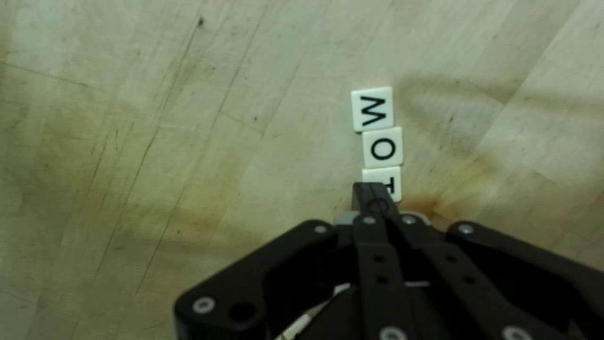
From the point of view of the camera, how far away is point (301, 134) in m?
0.166

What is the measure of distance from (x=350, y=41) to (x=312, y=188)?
7.1 cm

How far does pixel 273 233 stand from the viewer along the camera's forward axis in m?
0.183

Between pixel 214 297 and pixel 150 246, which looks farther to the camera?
pixel 150 246

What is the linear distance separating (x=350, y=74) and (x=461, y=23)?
0.169ft

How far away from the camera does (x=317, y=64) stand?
15.6cm

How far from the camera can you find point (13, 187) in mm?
174

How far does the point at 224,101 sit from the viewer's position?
161mm

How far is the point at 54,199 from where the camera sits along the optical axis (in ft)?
0.580

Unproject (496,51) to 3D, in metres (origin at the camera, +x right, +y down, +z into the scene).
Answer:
(0.085, -0.053, 0.153)

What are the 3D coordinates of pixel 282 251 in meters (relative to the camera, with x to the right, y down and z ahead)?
(-0.007, 0.025, 0.107)

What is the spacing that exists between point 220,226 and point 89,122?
79mm

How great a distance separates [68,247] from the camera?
18.6 cm

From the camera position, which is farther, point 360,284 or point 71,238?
point 71,238

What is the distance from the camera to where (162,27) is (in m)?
0.151

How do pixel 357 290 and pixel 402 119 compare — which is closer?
pixel 357 290

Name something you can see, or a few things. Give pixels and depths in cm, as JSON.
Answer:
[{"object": "pale wooden tabletop", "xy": [165, 141], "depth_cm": 16.7}]

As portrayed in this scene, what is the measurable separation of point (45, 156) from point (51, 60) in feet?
0.153
